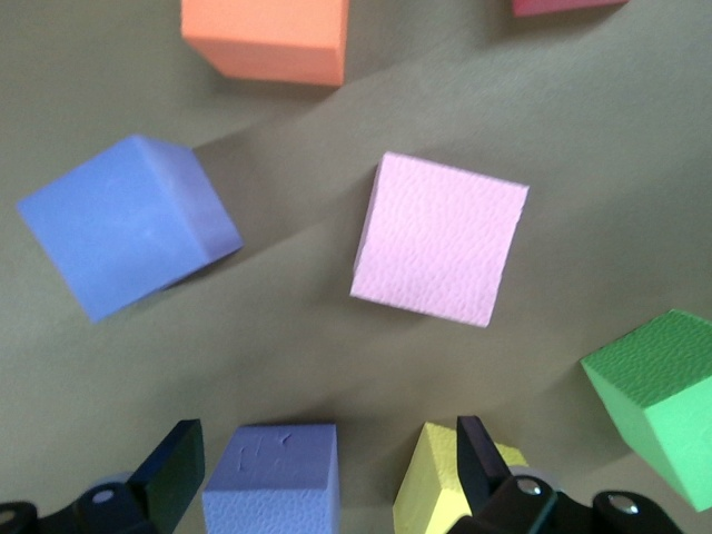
(1) If the image is read out row by row starting from the top, is the purple block at (273,484) reached before the green cube at (651,377)?
Solution: No.
(2) If this shot were printed on clear film and looked at from the back, would the purple block at (273,484) appear on the right or left of the green cube at (651,377)?
Solution: Right.
(3) An arrow in the image starts at the green cube at (651,377) and ends at the yellow block at (431,503). Ignoring vertical movement, which way does it point, left or right?
Solution: Left.
(4) If the arms must not cross, with one working from the image's left and the other from its right, which object goes to the left arm, the purple block at (273,484) or the yellow block at (431,503)?
Solution: The purple block.
